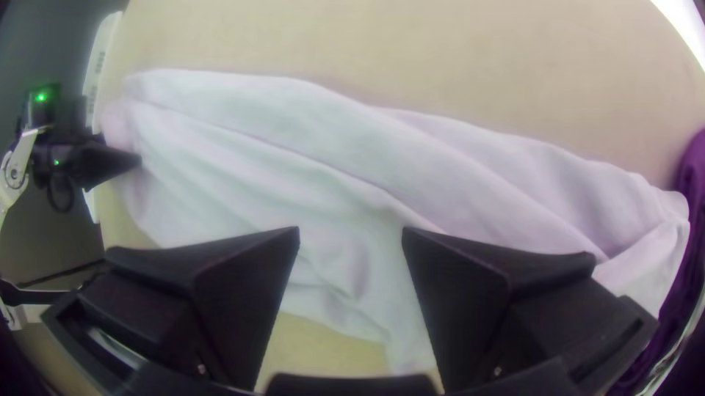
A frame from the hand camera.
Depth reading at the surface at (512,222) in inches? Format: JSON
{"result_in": 4.9}

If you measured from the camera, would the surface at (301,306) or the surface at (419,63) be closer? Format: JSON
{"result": "surface at (419,63)"}

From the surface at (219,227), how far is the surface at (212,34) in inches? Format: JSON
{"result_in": 7.0}

